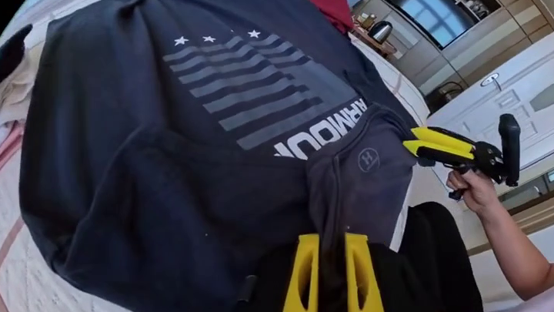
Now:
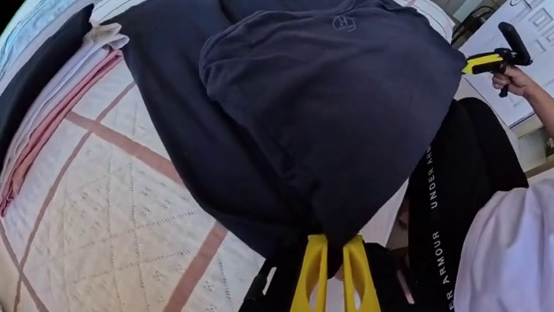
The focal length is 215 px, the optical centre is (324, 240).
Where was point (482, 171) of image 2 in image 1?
[435, 300]
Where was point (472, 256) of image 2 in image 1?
out of view
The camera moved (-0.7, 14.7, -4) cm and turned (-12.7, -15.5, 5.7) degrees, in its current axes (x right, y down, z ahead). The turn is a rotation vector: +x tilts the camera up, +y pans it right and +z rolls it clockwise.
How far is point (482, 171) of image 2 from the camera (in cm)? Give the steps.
Same point in image 1: (435, 300)
Lens distortion: too large to triangulate
Depth by eye ≈ 34.6 cm
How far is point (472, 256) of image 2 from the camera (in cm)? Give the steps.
Same point in image 1: out of view, so can't triangulate
Depth by eye ≈ 27.4 cm
